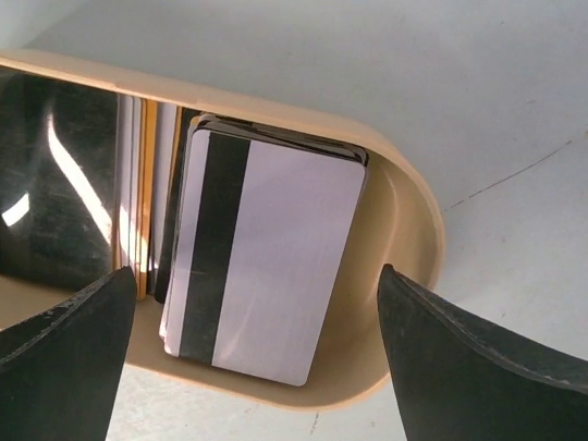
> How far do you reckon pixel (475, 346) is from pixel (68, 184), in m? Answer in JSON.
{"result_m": 0.151}
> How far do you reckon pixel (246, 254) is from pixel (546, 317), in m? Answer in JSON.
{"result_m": 0.128}
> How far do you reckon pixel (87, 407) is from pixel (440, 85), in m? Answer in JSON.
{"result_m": 0.149}
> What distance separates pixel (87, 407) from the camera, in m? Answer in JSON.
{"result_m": 0.103}
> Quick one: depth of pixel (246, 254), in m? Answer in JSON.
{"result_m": 0.155}
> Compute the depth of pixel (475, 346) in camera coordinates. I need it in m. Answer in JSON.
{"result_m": 0.087}
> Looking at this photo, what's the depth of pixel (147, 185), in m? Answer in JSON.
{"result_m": 0.175}
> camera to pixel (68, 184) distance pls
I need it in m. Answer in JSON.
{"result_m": 0.173}
